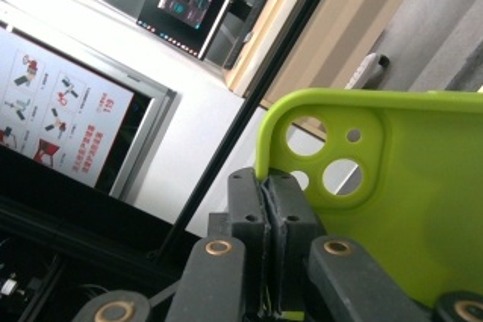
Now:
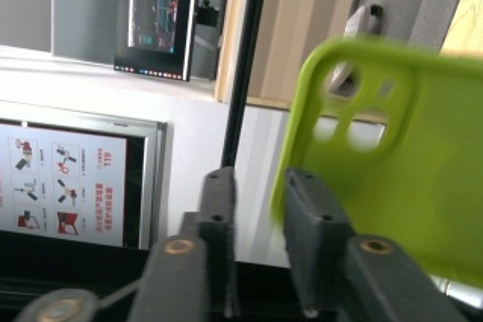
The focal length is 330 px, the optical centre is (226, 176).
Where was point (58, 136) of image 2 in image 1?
[68, 67]
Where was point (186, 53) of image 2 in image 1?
[209, 35]
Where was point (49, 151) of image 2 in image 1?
[54, 78]
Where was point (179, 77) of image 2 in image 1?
[195, 54]
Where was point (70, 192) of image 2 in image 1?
[60, 124]
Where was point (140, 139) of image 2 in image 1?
[146, 98]
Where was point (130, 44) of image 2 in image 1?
[161, 6]
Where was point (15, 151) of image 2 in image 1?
[20, 66]
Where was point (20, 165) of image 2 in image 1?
[19, 81]
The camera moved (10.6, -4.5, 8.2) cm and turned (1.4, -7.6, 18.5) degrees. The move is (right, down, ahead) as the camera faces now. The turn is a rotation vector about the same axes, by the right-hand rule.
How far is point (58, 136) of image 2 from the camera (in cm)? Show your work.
Match in image 1: (68, 67)
Lens distortion: small
Corrected for the turn = (68, 67) rotated by (-1.4, 7.6, -18.5) degrees = (96, 127)
Parallax in x = 96 - 58 = 38 px
Pixels from centre = 96 - 226 = -130 px
Depth = (focal length * move right - pixels from centre * move ahead) / parallax = (330 * 10.6 - (-130) * 8.2) / 38 = (3498 - (-1066)) / 38 = 4564 / 38 = 120.1 cm
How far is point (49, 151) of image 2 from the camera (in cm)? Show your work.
Match in image 1: (54, 78)
Lens distortion: small
Corrected for the turn = (54, 78) rotated by (-1.4, 7.6, -18.5) degrees = (87, 141)
Parallax in x = 87 - 49 = 38 px
Pixels from centre = 87 - 226 = -139 px
Depth = (focal length * move right - pixels from centre * move ahead) / parallax = (330 * 10.6 - (-139) * 8.2) / 38 = (3498 - (-1139.8)) / 38 = 4637.8 / 38 = 122.0 cm
